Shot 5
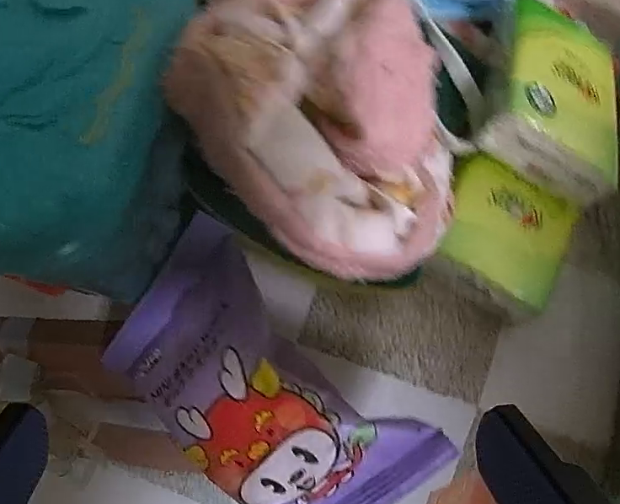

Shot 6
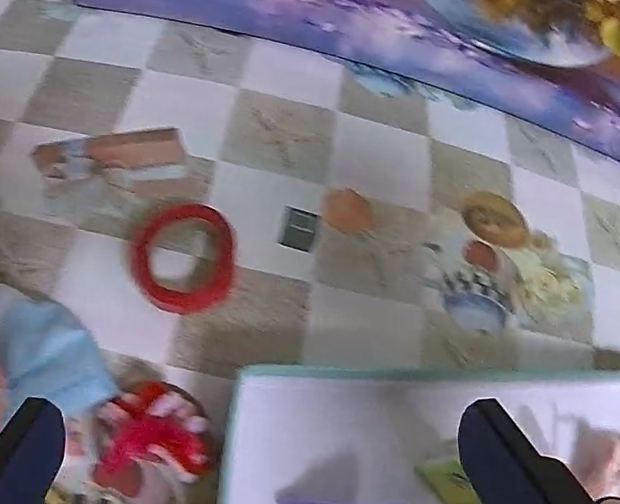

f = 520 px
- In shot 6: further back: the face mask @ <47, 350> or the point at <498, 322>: the point at <498, 322>
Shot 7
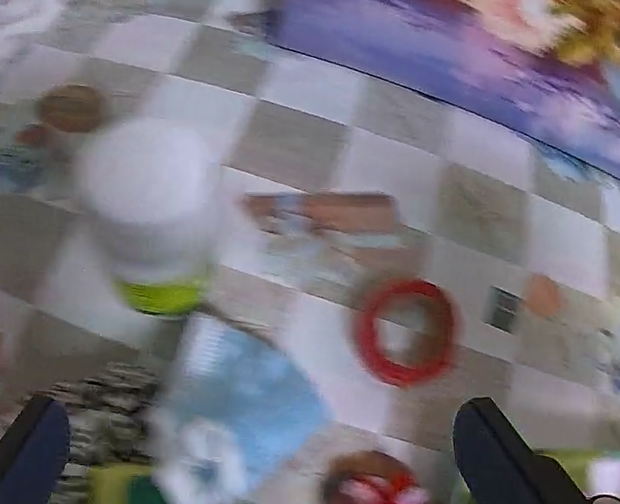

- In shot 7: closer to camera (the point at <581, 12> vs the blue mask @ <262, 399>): the blue mask @ <262, 399>
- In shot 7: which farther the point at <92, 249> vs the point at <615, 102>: the point at <615, 102>
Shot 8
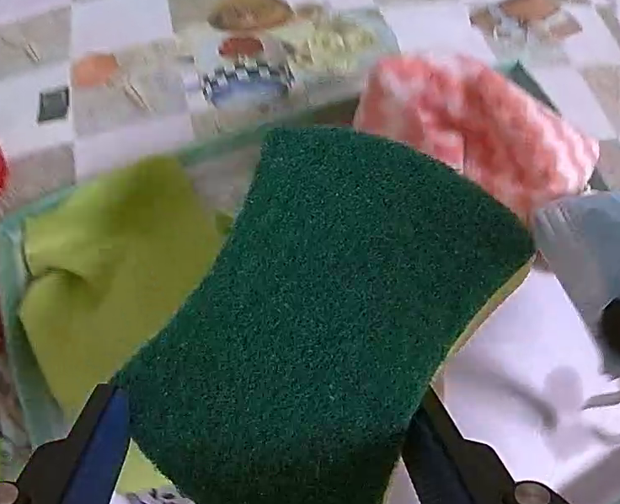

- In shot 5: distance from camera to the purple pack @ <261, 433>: 12.3 cm
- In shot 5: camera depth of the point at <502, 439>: 9.6 cm
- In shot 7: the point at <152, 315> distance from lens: 26.1 cm
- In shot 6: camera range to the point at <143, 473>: 21.9 cm
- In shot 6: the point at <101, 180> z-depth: 27.7 cm
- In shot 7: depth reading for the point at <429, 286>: 27.5 cm
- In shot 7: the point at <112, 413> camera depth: 20.5 cm
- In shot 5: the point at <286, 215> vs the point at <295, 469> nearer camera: the point at <286, 215>
